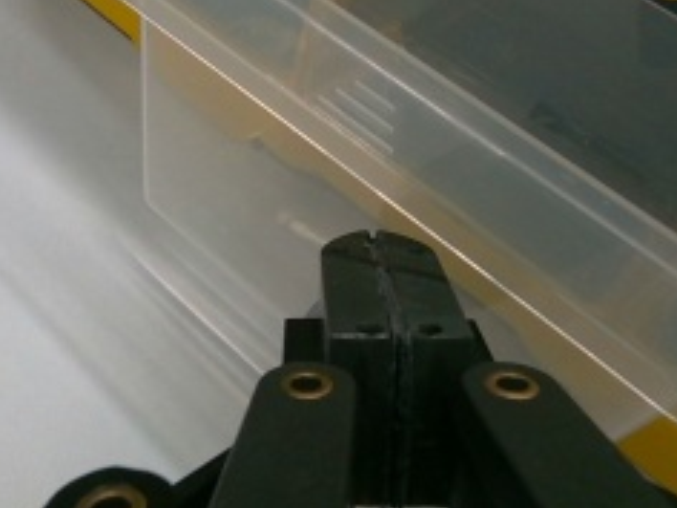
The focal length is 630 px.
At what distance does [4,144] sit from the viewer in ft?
0.62

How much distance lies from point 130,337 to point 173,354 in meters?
0.01

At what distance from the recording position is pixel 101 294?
0.552 ft

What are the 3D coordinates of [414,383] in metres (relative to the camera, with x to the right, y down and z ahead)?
(0.009, 0.016, 0.077)

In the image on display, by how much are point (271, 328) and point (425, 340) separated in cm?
10.1

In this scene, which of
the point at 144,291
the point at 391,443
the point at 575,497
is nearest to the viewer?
the point at 575,497

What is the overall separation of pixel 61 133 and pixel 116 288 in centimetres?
6.3

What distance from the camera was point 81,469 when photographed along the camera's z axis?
141 mm

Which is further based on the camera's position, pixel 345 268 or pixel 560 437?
pixel 345 268

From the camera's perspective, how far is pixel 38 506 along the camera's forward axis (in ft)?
0.44

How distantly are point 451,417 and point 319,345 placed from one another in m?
0.02

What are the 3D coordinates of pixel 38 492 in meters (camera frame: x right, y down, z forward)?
(-0.066, 0.053, 0.136)

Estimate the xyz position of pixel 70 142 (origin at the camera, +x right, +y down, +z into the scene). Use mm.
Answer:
(-86, -36, 197)

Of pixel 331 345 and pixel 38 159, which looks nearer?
pixel 331 345

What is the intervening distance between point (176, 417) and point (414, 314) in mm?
93

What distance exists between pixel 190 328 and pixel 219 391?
20mm

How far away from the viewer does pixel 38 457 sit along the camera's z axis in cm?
14.0

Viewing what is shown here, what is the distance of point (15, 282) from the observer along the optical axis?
0.539ft

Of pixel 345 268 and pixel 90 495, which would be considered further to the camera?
pixel 345 268

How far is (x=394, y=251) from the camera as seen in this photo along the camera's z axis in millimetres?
97

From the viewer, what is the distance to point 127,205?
187mm

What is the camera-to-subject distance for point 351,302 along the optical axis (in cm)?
8.5

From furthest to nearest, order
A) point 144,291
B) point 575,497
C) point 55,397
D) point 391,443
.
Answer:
point 144,291 > point 55,397 > point 391,443 > point 575,497
